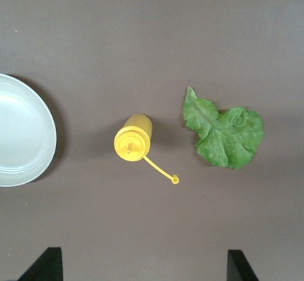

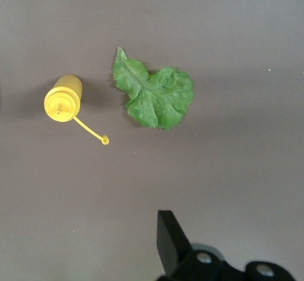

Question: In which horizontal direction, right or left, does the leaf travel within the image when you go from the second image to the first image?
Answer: Right.

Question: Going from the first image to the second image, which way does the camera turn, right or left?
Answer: Right.

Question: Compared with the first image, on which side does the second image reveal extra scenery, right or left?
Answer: Right.

